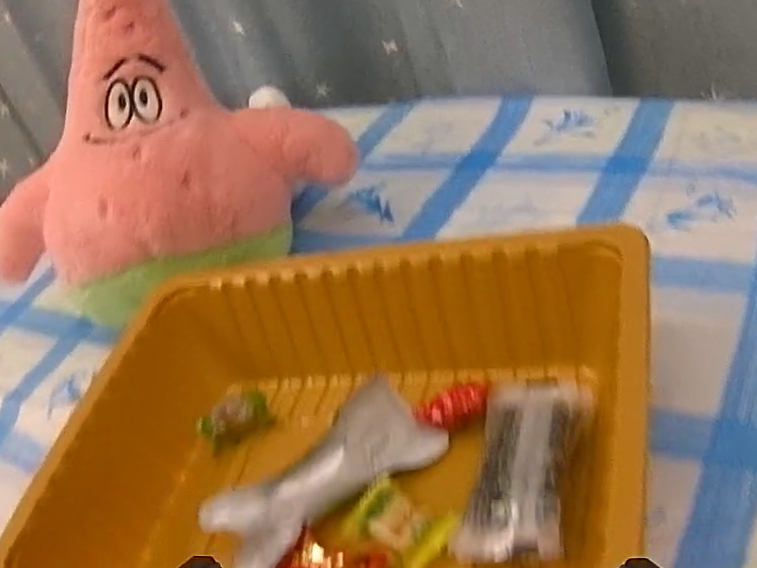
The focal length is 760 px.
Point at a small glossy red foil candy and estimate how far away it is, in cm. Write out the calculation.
Location: (463, 403)
Endpoints: (425, 423), (488, 390)
Span in pixels = √((488 − 425)² + (423 − 390)²) = 71 px
Real span ≈ 3.3 cm
Depth = focal length × real span ÷ span in pixels = 760 × 3.3 ÷ 71 = 35.3 cm
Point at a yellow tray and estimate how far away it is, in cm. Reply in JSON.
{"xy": [430, 315], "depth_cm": 37.5}
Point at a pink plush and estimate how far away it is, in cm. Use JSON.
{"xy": [154, 169], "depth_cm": 40.9}
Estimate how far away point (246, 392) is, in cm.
41.2
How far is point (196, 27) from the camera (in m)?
0.749
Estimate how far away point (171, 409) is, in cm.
40.2
